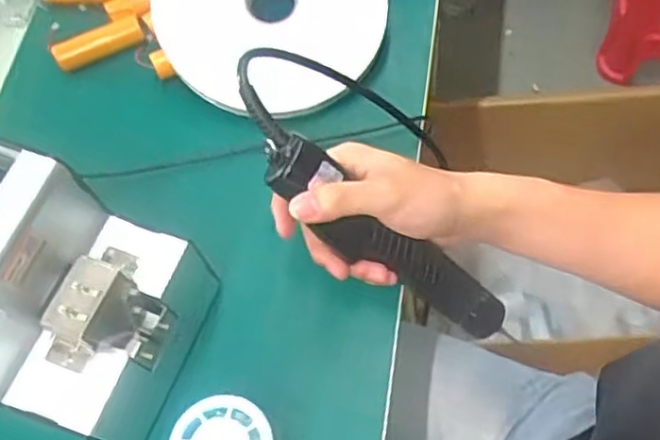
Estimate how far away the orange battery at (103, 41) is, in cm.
56.0
